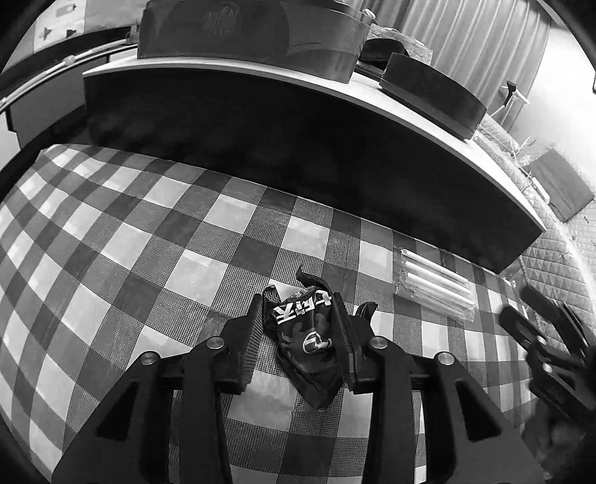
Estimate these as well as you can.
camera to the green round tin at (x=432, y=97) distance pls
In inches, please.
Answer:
6.9in
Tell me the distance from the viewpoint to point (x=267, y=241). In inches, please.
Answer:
6.3in
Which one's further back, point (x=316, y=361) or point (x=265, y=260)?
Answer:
Point (x=265, y=260)
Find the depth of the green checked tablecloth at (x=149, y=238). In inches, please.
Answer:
5.3in
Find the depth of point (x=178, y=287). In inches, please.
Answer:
4.8in
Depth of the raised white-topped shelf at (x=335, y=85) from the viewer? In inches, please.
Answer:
5.7in
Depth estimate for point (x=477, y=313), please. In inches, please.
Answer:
6.8in
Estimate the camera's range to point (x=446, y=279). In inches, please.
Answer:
7.3in
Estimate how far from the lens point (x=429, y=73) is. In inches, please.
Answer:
6.3in
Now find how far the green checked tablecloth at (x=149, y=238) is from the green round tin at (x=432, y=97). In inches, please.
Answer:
11.5in
